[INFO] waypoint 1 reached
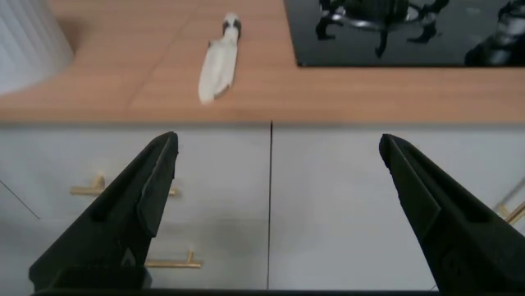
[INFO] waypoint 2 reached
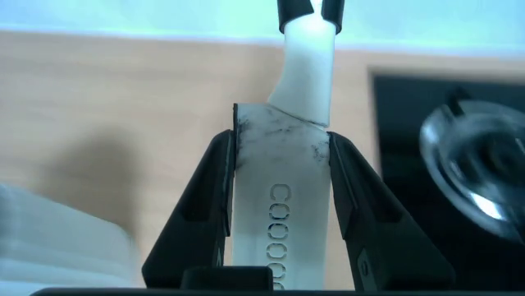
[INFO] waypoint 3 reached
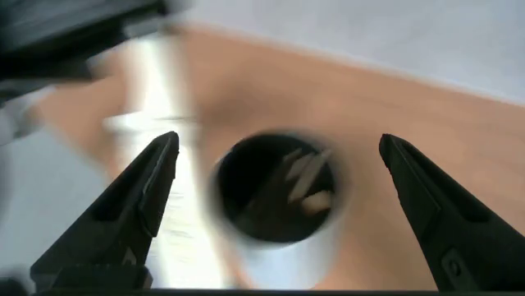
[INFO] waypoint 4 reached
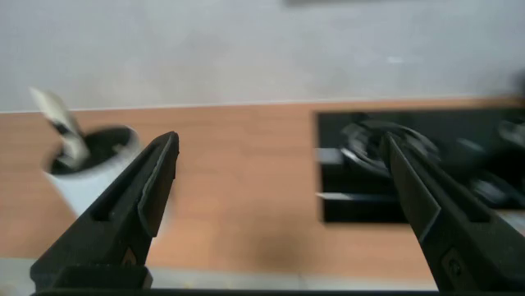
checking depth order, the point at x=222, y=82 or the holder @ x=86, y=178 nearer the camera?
The holder @ x=86, y=178 is in front.
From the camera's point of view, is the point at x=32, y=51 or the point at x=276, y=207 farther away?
That would be the point at x=32, y=51.
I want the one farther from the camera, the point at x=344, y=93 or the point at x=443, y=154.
The point at x=344, y=93, by depth.
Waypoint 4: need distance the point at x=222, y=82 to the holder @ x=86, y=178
My estimate is 57.4 cm.
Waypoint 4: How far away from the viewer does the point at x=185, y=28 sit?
Approximately 78.8 cm.
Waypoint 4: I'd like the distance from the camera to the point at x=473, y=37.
Approximately 71.7 cm.
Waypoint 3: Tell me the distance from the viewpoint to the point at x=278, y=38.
78.6 cm or so.
